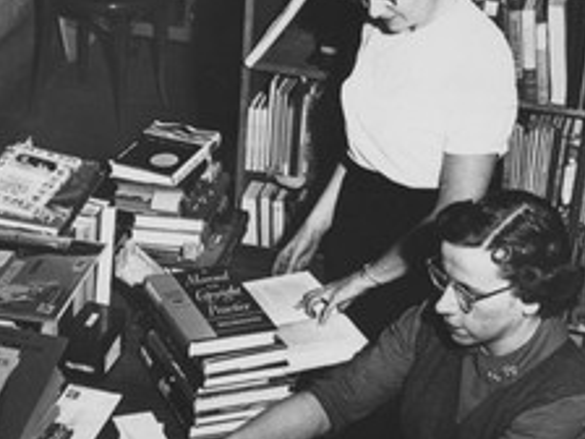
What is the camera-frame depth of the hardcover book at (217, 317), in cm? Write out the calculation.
Edges: (152, 316), (268, 316)
Actual size across the view ≈ 25.5 cm
Apparent size = 268 − 152 = 116 px
Focal length ≈ 1350 px
Distance from the camera = focal length × actual size / apparent size = 1350 × 25.5 / 116 = 296.8 cm
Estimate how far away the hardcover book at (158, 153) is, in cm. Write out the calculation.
Edges: (111, 175), (219, 133)
Actual size across the view ≈ 30.5 cm
Apparent size = √((219 − 111)² + (175 − 133)²) = 116 px
Distance from the camera = focal length × actual size / apparent size = 1350 × 30.5 / 116 = 355.0 cm
